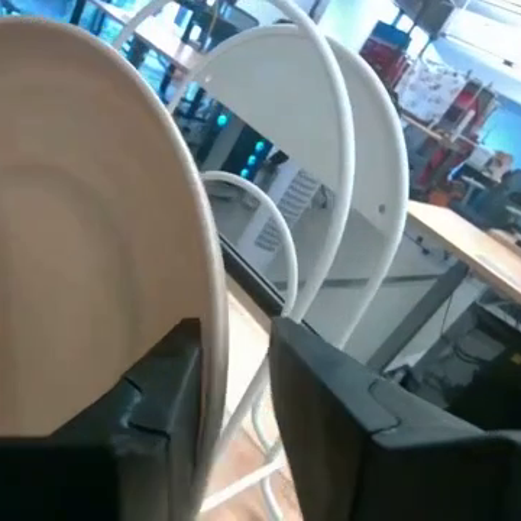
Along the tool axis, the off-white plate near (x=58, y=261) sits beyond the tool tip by 0.055 metres.
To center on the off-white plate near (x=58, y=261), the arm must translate left.
